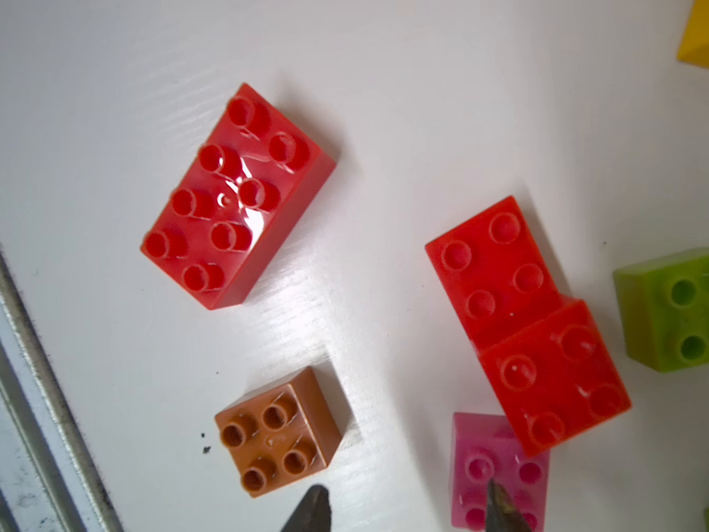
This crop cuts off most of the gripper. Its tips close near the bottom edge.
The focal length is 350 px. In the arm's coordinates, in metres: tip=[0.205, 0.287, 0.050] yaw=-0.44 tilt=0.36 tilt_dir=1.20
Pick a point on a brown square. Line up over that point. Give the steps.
Brown square: at (278, 431)
Where the gripper would land: (409, 434)
Error right in the image ≈ -0.045 m
Error up in the image ≈ 0.007 m
Image right, in the arm's axes = (cos(yaw), sin(yaw)) = (cos(-0.44), sin(-0.44)) = (0.905, -0.426)
Image up, in the arm's axes = (-sin(yaw), cos(yaw)) = (0.426, 0.905)
Move = error right * image right + error up * image up = -0.045 * (0.905, -0.426) + 0.007 * (0.426, 0.905) = (-0.038, 0.026) m
Target = tip + move = (0.205, 0.287) + (-0.038, 0.026) = (0.167, 0.313) m
Distance to move = sqrt((-0.038)^2 + 0.026^2) = 0.046 m
Lined up to begin with (within 0.02 m)? 0.046 >= 0.02, so no
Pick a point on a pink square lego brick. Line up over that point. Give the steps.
Pink square lego brick: at (488, 455)
Where the gripper would land: (409, 434)
Error right in the image ≈ 0.027 m
Error up in the image ≈ 0.004 m
Image right, in the arm's axes = (cos(yaw), sin(yaw)) = (cos(-0.44), sin(-0.44)) = (0.905, -0.426)
Image up, in the arm's axes = (-sin(yaw), cos(yaw)) = (0.426, 0.905)
Move = error right * image right + error up * image up = 0.027 * (0.905, -0.426) + 0.004 * (0.426, 0.905) = (0.026, -0.008) m
Target = tip + move = (0.205, 0.287) + (0.026, -0.008) = (0.231, 0.279) m
Distance to move = sqrt(0.026^2 + (-0.008)^2) = 0.027 m
Lined up to begin with (within 0.02 m)? 0.027 >= 0.02, so no
